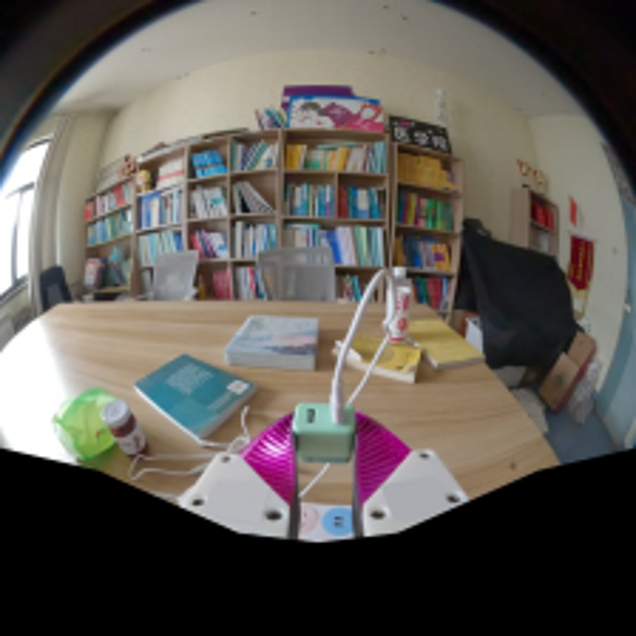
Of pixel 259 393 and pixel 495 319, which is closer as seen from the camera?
pixel 259 393

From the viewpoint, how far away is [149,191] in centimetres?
161.0

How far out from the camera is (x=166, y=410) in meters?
0.37

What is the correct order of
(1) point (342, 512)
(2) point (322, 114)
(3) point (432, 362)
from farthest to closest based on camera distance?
(2) point (322, 114)
(3) point (432, 362)
(1) point (342, 512)

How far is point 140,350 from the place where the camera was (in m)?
0.59

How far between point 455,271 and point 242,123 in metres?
2.18

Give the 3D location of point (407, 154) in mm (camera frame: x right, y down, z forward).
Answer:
(700, -1284, 1550)

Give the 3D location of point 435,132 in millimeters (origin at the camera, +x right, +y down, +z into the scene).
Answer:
(944, -1495, 1386)

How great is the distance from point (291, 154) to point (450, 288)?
1.66 m

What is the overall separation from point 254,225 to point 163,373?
1544mm

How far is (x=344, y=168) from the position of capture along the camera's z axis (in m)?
1.62

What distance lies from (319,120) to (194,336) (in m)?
1.73

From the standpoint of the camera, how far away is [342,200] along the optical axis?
1697 millimetres

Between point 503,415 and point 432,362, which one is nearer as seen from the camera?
point 503,415

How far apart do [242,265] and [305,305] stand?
3.895ft

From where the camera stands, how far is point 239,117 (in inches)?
59.67

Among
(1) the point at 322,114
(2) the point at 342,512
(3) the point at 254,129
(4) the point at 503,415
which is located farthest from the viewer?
(3) the point at 254,129

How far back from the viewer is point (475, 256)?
1595mm

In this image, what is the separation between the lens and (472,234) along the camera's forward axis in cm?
166.5

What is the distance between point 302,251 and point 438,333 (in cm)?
97.8

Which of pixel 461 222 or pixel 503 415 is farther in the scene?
pixel 461 222

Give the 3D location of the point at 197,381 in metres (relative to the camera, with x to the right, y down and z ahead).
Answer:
(-0.249, 0.132, 0.456)

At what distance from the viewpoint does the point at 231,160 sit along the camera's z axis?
5.032ft
